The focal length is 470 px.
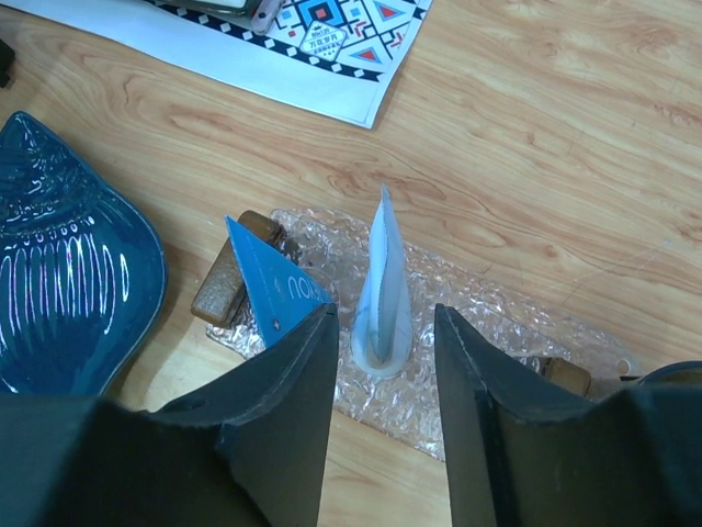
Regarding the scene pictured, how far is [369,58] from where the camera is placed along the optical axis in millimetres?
345

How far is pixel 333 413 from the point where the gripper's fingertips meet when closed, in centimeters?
16.9

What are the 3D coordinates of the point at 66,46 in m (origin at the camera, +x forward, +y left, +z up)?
(0.364, 0.212, 0.162)

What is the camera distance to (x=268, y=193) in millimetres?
331

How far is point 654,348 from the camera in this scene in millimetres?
292

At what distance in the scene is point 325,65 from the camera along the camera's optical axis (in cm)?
34.6

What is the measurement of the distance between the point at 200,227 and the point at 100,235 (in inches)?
2.33

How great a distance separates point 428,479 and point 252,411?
0.250 m

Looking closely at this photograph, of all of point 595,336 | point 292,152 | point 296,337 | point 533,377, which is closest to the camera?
point 533,377

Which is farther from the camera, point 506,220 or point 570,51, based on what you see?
point 570,51

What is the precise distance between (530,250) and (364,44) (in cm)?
19.4

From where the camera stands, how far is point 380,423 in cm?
29.3

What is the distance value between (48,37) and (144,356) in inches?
9.96

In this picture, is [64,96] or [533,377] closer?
[533,377]

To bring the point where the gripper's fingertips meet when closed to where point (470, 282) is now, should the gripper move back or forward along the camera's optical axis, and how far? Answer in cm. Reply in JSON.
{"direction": "forward", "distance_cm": 15.9}

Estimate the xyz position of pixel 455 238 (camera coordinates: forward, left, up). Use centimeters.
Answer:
(31.6, -7.2, 1.7)

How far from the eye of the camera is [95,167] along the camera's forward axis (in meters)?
0.343

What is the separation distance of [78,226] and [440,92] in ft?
0.850

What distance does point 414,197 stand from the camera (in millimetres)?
324

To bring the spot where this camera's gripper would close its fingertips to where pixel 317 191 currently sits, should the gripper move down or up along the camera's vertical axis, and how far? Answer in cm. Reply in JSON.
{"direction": "up", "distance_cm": 6.7}

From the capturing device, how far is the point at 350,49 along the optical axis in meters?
0.348

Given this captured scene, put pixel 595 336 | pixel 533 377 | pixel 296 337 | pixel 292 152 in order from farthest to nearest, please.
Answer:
pixel 292 152 → pixel 595 336 → pixel 296 337 → pixel 533 377

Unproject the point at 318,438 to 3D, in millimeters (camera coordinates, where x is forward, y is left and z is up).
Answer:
(110, 7, -41)

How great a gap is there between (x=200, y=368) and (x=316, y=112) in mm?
192

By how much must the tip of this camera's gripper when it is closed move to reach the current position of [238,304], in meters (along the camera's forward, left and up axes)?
(0.088, 0.061, -0.003)

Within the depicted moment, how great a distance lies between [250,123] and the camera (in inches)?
13.49
